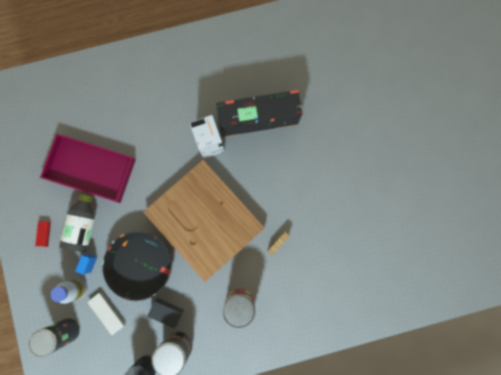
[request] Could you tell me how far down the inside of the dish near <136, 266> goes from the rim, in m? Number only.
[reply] 0.05
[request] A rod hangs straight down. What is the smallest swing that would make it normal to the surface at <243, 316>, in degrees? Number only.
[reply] 0
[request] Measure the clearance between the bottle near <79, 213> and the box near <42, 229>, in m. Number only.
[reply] 0.04
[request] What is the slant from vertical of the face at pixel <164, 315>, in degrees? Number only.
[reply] 90
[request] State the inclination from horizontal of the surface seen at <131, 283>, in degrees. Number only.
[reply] 0
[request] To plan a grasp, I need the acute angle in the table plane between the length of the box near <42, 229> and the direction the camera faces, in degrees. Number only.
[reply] 1
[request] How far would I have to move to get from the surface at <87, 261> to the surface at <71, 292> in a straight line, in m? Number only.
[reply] 0.07
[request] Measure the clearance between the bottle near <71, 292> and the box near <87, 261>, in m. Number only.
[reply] 0.02
